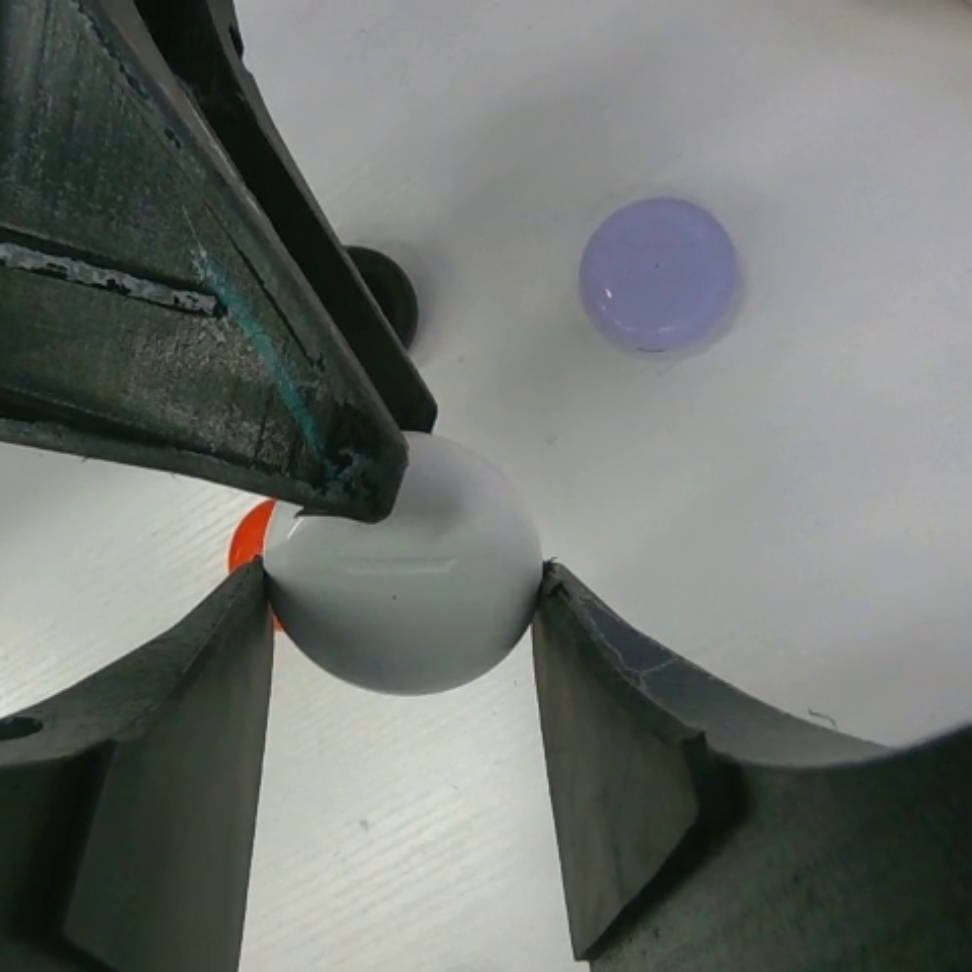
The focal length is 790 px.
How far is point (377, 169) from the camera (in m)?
0.293
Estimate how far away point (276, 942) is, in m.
0.289
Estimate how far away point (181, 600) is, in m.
0.304
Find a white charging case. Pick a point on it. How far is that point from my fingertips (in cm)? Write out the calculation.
Where the fingertips would meet: pixel (407, 578), depth: about 14.9 cm
White charging case: pixel (401, 574), depth: about 12.9 cm
Ahead = object depth - fingertip depth = 12.9 - 14.9 = -2.0 cm
Right of the fingertips: about -0.1 cm
Down from the fingertips: about -0.3 cm
Distance = sqrt(ahead^2 + right^2 + down^2) = sqrt((-2.0)^2 + (-0.1)^2 + (-0.3)^2) = 2.0 cm
